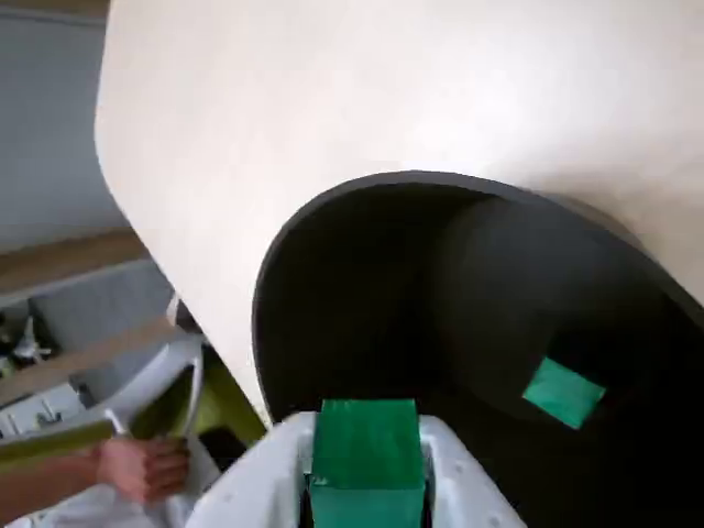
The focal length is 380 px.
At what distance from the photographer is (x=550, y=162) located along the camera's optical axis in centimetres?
14.6

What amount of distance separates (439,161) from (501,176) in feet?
0.096

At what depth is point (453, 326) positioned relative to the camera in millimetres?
198

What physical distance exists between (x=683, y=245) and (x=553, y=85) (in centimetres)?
7.0

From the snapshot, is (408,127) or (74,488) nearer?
(408,127)

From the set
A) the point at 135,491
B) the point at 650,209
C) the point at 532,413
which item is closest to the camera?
the point at 650,209

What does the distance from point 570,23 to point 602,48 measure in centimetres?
1.4

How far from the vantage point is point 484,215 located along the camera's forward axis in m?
0.171

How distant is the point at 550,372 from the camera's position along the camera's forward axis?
14.9 cm

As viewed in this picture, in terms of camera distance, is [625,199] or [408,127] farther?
[408,127]

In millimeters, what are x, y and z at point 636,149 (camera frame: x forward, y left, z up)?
(127, -105, 47)

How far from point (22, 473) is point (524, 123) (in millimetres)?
636

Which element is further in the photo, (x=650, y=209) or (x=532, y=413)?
(x=532, y=413)

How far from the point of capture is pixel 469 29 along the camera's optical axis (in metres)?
0.153

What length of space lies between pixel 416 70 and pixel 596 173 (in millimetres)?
88

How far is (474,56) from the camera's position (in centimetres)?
15.4

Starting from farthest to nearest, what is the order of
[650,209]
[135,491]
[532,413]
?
1. [135,491]
2. [532,413]
3. [650,209]

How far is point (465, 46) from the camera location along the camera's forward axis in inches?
6.13

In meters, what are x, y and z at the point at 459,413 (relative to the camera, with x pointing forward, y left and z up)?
(0.193, -0.070, -0.063)

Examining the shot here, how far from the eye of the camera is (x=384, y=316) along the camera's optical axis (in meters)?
0.198

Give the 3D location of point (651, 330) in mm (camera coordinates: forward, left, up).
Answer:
(148, -128, -16)

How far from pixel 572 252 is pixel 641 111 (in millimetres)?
55

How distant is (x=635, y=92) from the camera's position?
123 millimetres
